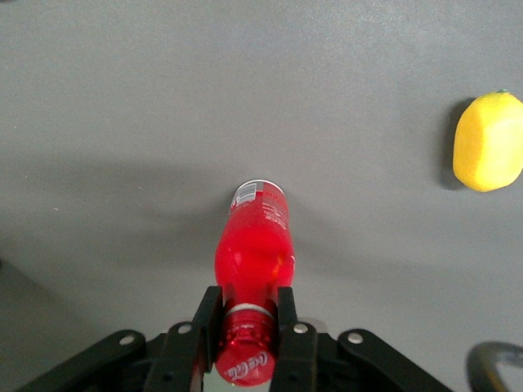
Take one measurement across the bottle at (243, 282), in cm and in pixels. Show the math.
Real span ≈ 4.2 cm
Edges: (217, 282), (291, 282)
Span in pixels = 291 − 217 = 74 px
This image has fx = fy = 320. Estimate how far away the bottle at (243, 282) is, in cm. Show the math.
Distance from the camera = focal length × real span / span in pixels = 320 × 4.2 / 74 = 18.2 cm
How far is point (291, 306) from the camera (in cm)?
12.8
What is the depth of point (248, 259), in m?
0.17
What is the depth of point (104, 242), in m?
0.31
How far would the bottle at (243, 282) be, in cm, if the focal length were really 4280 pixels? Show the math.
Distance from the camera = focal length × real span / span in pixels = 4280 × 4.2 / 74 = 242.9 cm
